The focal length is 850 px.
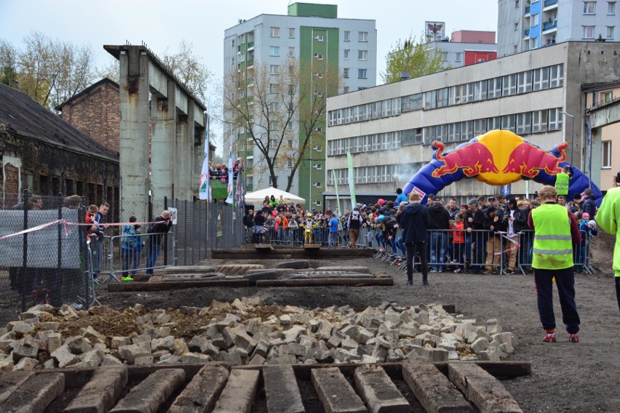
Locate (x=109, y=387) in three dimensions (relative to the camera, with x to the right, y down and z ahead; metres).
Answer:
(-1.64, 1.48, 6.97)

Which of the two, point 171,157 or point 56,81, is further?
point 56,81

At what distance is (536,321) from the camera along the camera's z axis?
12.0 metres

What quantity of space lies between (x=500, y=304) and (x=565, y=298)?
4.12 metres

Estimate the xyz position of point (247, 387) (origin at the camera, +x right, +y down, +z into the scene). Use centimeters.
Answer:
(-52, 150, 710)

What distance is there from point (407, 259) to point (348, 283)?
5.65 ft

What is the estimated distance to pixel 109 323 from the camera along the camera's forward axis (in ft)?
33.5

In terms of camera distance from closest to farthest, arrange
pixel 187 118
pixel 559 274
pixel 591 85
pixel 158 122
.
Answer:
pixel 559 274, pixel 158 122, pixel 187 118, pixel 591 85

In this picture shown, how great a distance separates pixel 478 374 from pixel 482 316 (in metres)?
5.18

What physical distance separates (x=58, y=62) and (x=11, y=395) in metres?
63.9

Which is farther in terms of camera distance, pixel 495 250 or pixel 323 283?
pixel 495 250

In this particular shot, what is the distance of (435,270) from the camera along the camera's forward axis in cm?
2181

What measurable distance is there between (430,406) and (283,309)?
5.47 m

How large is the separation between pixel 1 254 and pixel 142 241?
8.82 metres

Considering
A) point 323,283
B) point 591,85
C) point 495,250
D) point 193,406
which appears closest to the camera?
point 193,406

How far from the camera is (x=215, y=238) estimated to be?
29047 millimetres

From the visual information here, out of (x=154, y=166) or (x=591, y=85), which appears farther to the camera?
(x=591, y=85)

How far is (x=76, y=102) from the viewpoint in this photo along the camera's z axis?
57188 millimetres

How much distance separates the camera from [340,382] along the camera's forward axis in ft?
23.7

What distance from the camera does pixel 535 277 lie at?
1029 centimetres

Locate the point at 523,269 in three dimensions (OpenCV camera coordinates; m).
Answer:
(5.31, 1.57, 21.23)

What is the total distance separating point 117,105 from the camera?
189 ft

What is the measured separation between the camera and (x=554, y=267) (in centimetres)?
998
